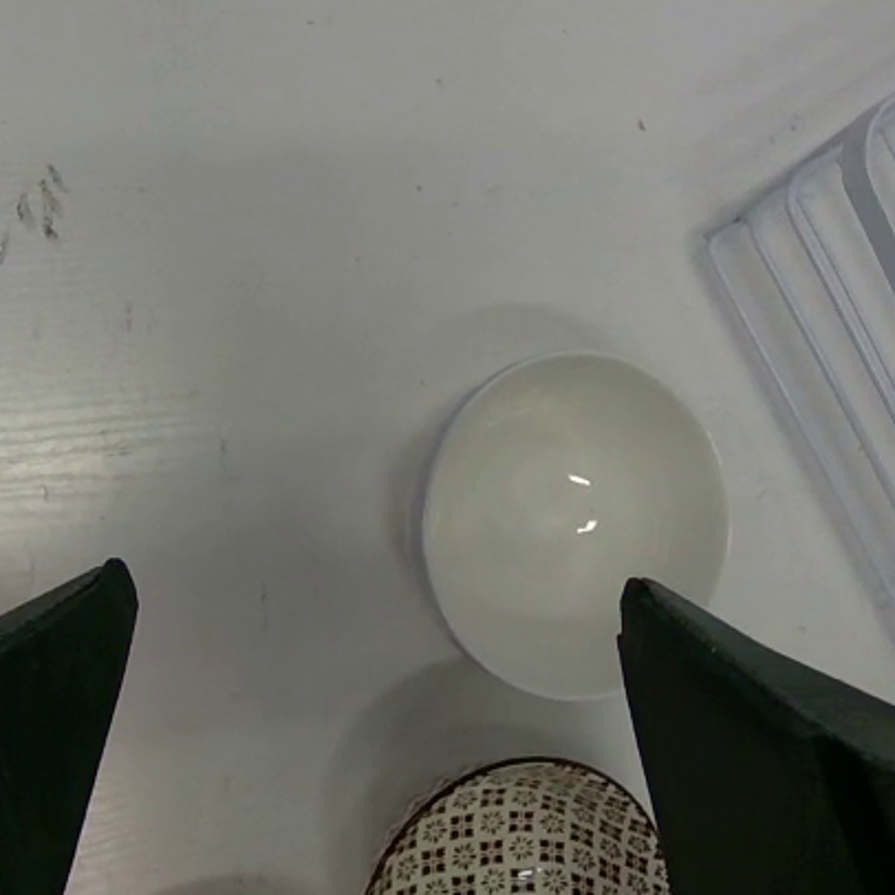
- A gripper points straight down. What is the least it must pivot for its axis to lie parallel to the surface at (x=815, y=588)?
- About 90 deg
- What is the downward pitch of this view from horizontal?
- About 70 deg
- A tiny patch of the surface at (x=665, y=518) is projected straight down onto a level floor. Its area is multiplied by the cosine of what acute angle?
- About 62 deg
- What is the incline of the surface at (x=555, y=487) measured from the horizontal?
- About 21 deg
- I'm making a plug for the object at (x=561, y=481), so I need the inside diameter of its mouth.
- About 10.8 centimetres
